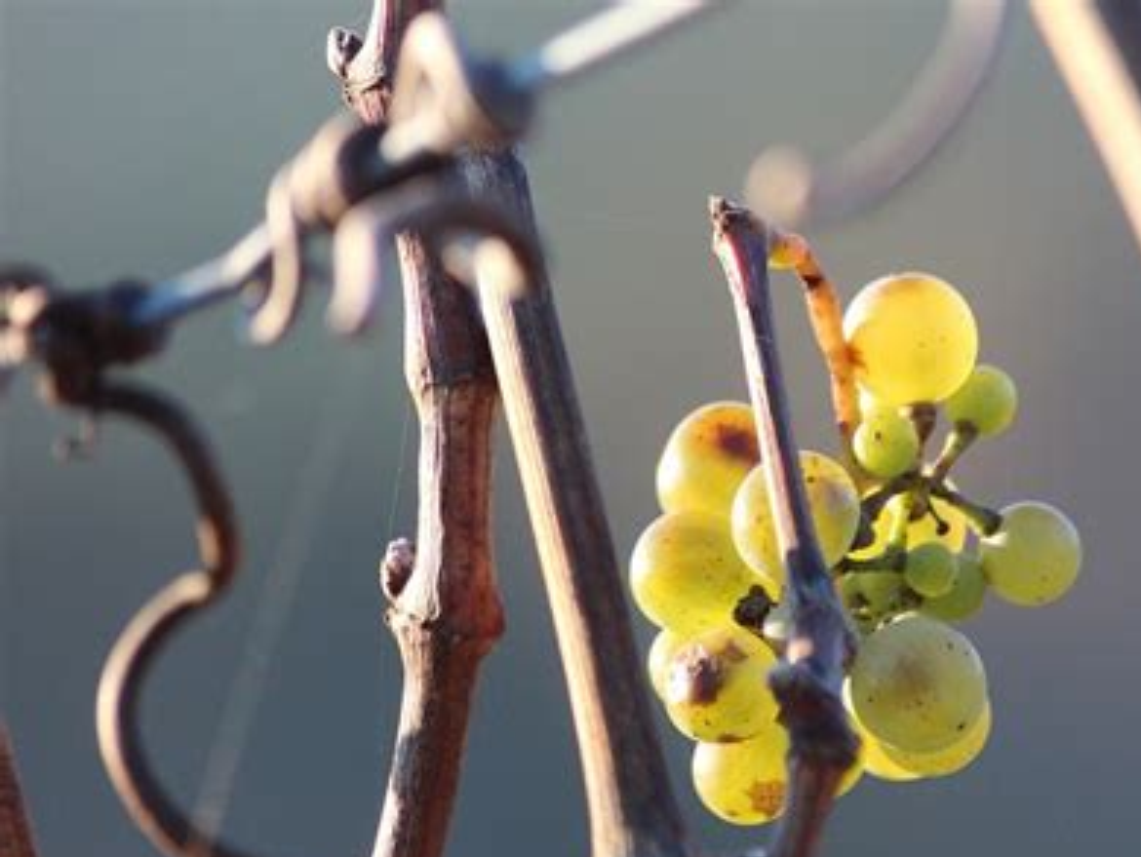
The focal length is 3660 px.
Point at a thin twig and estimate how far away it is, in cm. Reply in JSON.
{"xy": [580, 571], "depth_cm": 30.8}
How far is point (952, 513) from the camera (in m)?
0.42
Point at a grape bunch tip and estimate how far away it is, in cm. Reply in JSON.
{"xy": [864, 548], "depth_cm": 39.4}
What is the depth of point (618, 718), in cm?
30.1
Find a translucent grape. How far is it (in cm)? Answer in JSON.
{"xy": [917, 685], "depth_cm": 36.9}
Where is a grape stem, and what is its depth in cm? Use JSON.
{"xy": [806, 586], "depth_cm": 31.3}
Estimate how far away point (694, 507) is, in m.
0.41
